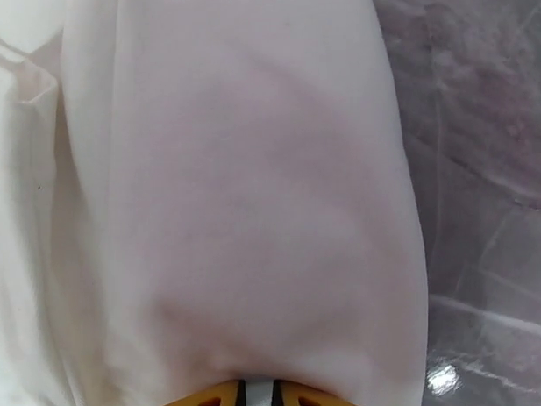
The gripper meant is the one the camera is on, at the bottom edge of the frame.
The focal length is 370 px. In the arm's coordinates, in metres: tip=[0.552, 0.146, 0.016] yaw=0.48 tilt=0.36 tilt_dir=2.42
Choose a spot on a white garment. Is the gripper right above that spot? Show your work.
White garment: pixel (220, 231)
Going straight down, the gripper lands at: (268, 393)
Gap right in the picture ≈ -0.011 m
Gap up in the picture ≈ 0.044 m
Picture right, in the arm's axes = (cos(yaw), sin(yaw)) = (cos(0.48), sin(0.48)) = (0.887, 0.462)
Picture up, in the arm's axes = (-sin(yaw), cos(yaw)) = (-0.462, 0.887)
Move = gap right × picture right + gap up × picture up = -0.011 × (0.887, 0.462) + 0.044 × (-0.462, 0.887) = (-0.030, 0.034) m
Goal = tip + move = (0.552, 0.146) + (-0.030, 0.034) = (0.522, 0.180) m
Distance to move = √((-0.030)² + 0.034²) = 0.045 m
Lined up (within 0.02 m)? 0.045 ≥ 0.02, so no
